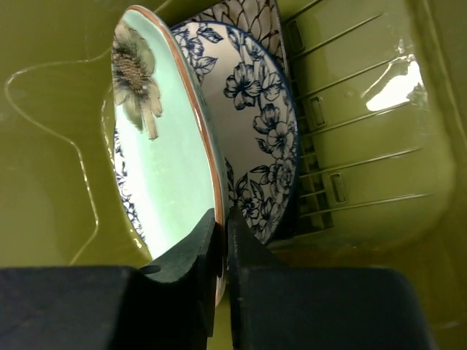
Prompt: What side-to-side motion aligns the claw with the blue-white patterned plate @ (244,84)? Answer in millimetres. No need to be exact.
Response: Right 12 mm.

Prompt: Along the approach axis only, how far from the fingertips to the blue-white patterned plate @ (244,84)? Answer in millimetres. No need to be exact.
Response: 94 mm.

